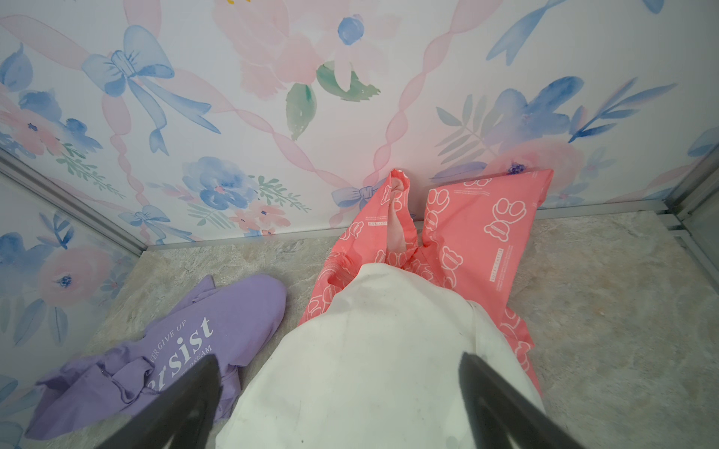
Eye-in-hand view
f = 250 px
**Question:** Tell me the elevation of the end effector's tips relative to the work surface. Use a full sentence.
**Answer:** The fingertips are 32.7 cm off the work surface.

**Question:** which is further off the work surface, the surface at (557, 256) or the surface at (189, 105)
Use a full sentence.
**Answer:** The one that's higher is the surface at (189, 105).

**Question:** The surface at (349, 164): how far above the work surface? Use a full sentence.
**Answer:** Measured up from the work surface, the surface at (349, 164) is at 14.6 cm.

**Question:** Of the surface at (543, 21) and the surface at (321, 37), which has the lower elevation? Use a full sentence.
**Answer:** The one that's lower is the surface at (543, 21).

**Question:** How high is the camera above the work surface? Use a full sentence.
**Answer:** The lens's height over the work surface is 42.8 cm.

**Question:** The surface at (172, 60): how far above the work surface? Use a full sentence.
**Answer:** The surface at (172, 60) is 35.5 cm above the work surface.

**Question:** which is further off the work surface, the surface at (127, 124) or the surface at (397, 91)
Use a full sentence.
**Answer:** Of the surface at (127, 124) and the surface at (397, 91), the surface at (127, 124) is higher.

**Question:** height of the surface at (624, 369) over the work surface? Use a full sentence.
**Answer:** Relative to the work surface, the height of the surface at (624, 369) is 0.0 cm.

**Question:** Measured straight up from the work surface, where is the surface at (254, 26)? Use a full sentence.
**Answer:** The surface at (254, 26) is 35.8 cm above the work surface.

